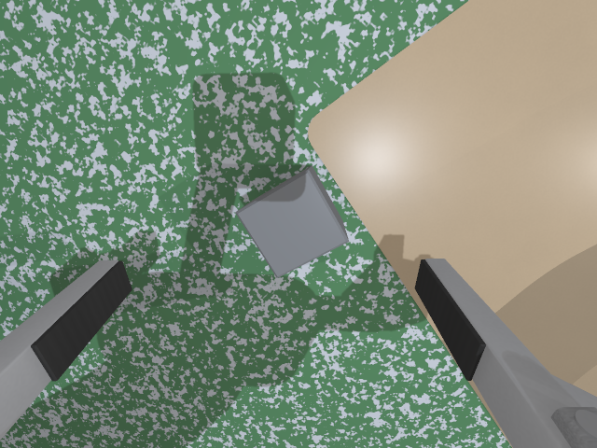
Question: Depth-wise, the block seen at x=294, y=222 or the surface at x=500, y=264: which comes first?
Answer: The block seen at x=294, y=222

Question: Give the depth of the surface at x=269, y=32 relative to the camera. Use centimetres.
Answer: 10.6 centimeters

Question: Depth comparison between the surface at x=145, y=405 and the surface at x=473, y=61: which is farther?
Answer: The surface at x=145, y=405

